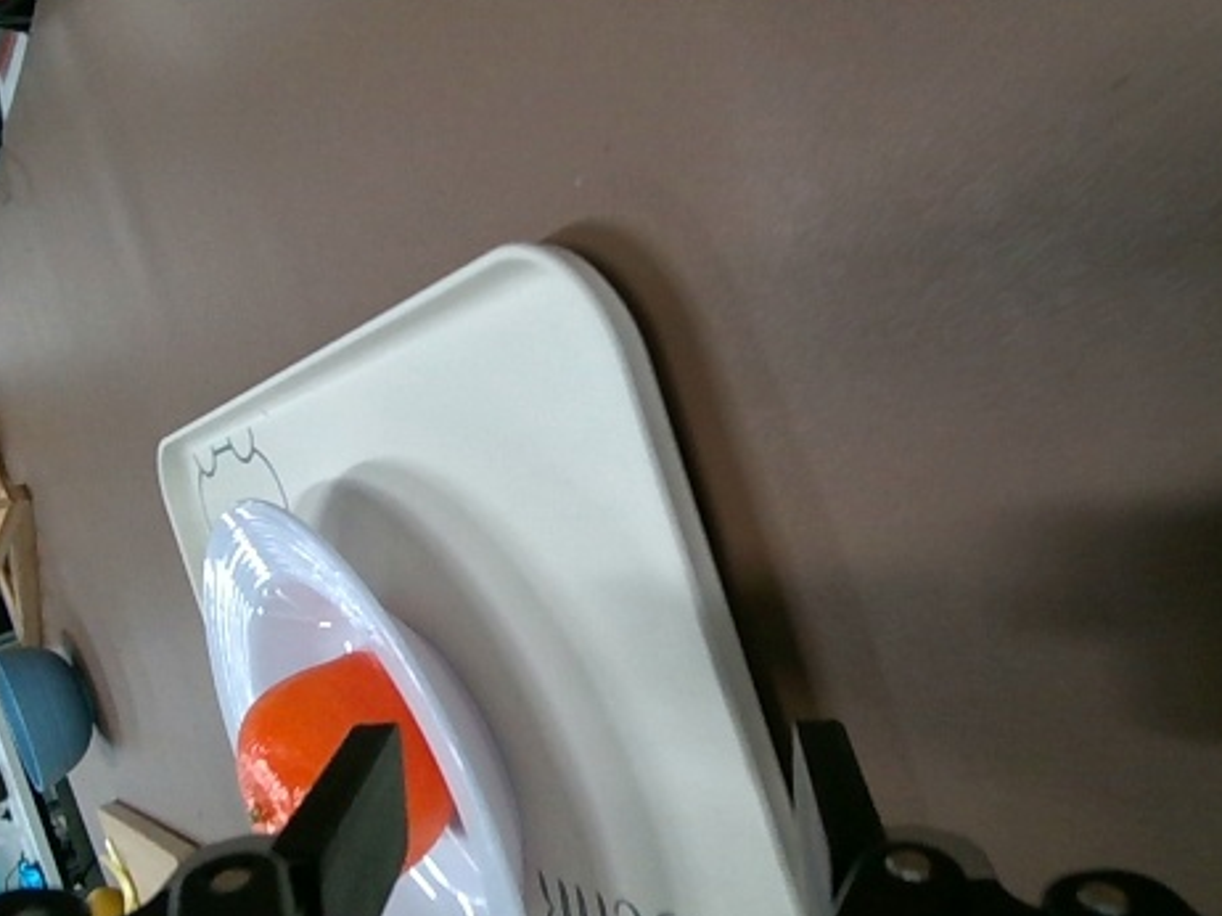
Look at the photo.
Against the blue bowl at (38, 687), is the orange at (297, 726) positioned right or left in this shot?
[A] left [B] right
[B] right
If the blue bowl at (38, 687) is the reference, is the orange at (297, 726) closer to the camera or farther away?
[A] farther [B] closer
[B] closer
